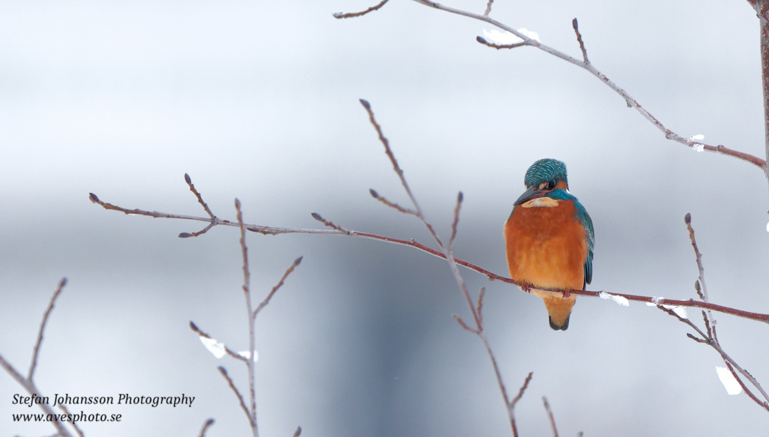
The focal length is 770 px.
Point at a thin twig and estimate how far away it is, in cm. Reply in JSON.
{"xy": [43, 329], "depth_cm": 57.4}
